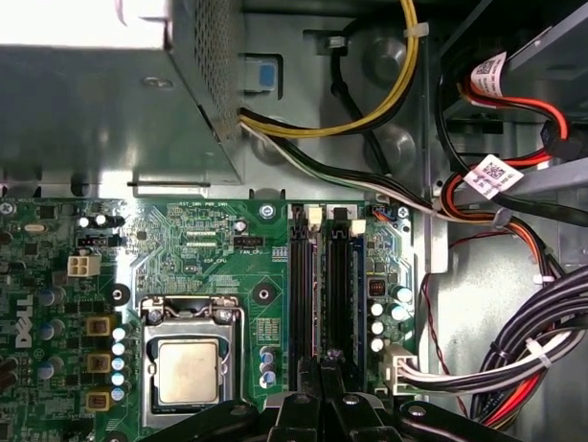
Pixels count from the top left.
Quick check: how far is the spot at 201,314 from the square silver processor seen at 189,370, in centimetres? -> About 2.8 centimetres, straight-line.
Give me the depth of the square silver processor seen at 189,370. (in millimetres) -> I'd say 189 millimetres.
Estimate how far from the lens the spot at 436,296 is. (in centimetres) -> Looks like 22.0 centimetres.
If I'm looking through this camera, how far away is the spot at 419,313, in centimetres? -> Its depth is about 21.1 centimetres.
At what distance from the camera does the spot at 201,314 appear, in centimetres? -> Estimated at 19.4 centimetres.
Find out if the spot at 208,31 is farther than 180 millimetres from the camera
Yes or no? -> no
